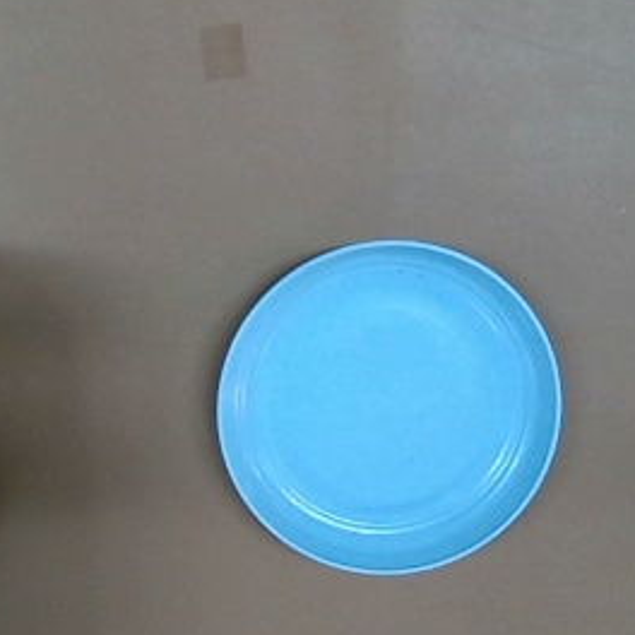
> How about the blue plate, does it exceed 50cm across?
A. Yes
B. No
B
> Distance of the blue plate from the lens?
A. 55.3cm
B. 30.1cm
A
